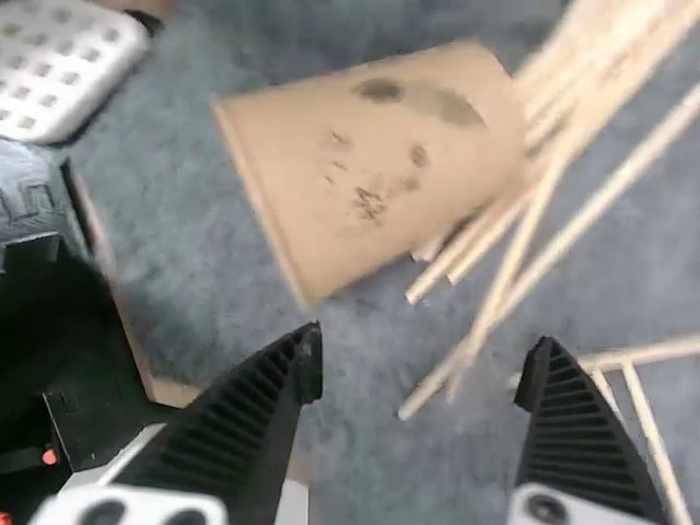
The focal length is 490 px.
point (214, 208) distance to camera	19.5 centimetres
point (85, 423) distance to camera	20.1 centimetres
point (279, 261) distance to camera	20.2 centimetres
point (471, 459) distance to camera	23.1 centimetres
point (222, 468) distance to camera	8.6 centimetres
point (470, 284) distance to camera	21.5 centimetres
